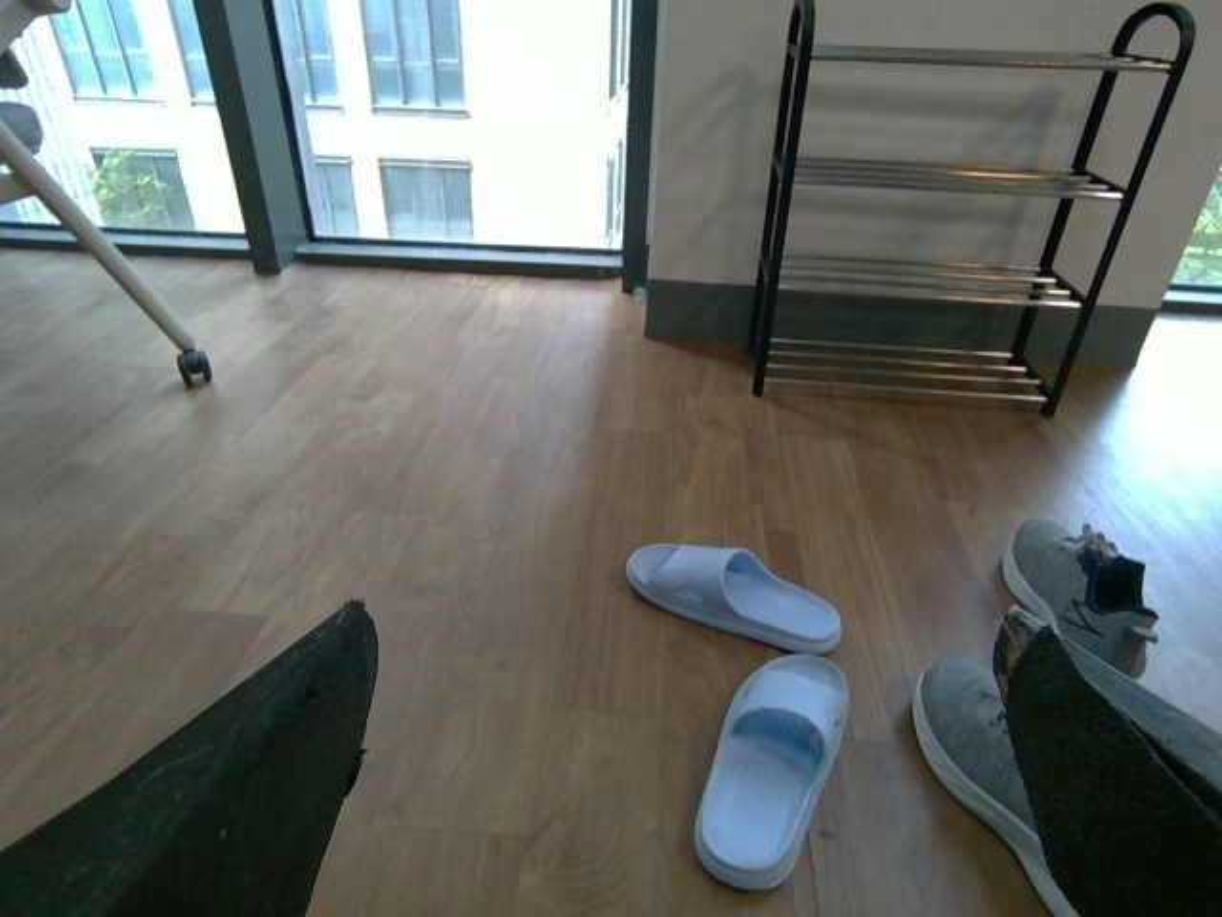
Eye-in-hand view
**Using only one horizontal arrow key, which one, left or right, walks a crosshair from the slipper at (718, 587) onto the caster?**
left

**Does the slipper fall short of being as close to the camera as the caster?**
no

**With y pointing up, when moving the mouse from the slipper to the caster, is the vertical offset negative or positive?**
positive

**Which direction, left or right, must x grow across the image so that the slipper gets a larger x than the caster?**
right

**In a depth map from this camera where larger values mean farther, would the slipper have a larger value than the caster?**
no

